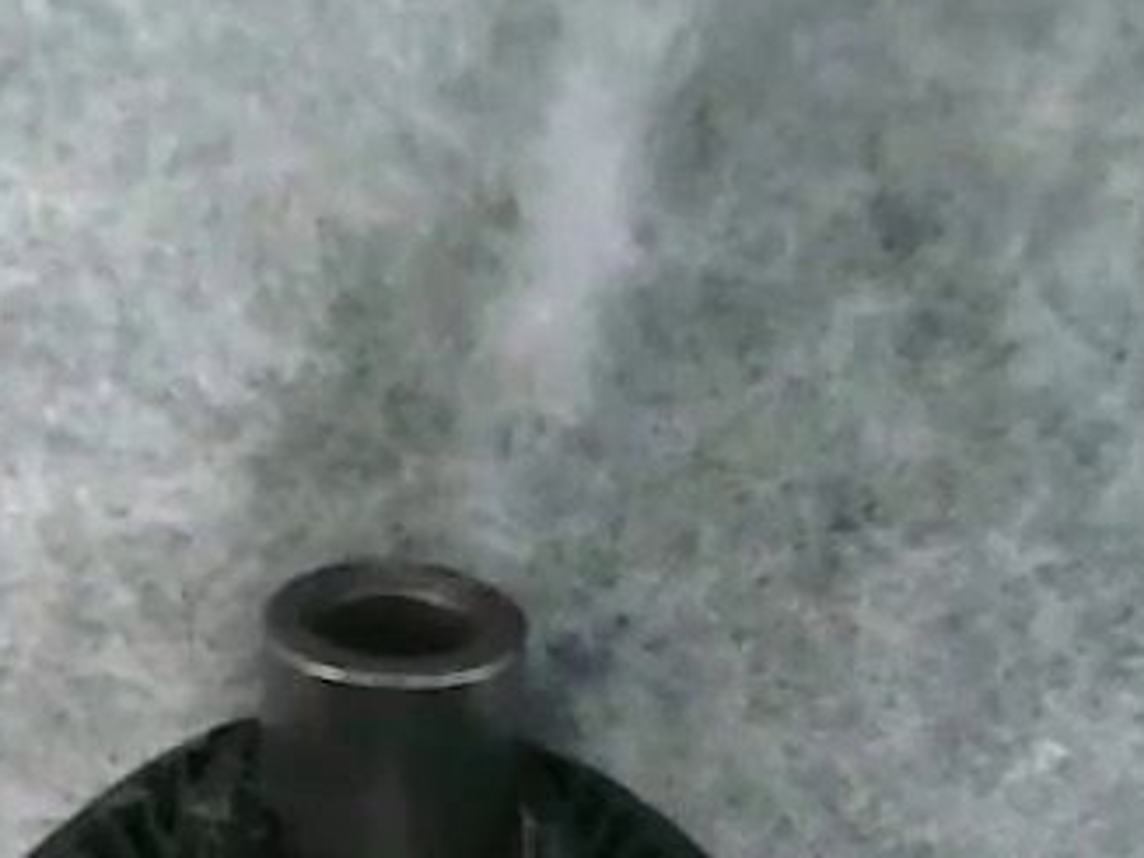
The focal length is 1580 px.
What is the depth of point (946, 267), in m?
0.11
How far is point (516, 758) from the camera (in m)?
0.11
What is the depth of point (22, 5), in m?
0.11
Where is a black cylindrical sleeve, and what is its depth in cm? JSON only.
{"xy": [383, 663], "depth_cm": 10.6}
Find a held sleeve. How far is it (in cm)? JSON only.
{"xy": [386, 838], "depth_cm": 10.9}
